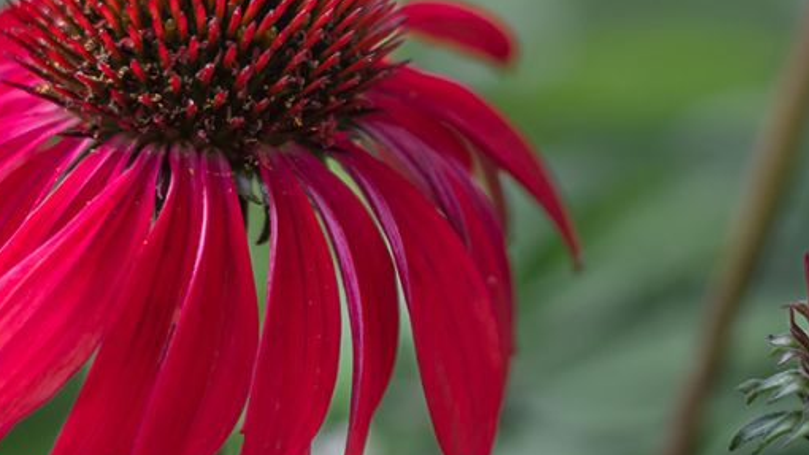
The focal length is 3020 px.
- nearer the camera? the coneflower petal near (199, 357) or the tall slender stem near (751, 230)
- The coneflower petal.
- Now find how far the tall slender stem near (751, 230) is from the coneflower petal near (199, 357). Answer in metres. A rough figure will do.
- 0.10 m.
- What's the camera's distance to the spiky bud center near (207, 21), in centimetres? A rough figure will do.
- 30 cm.
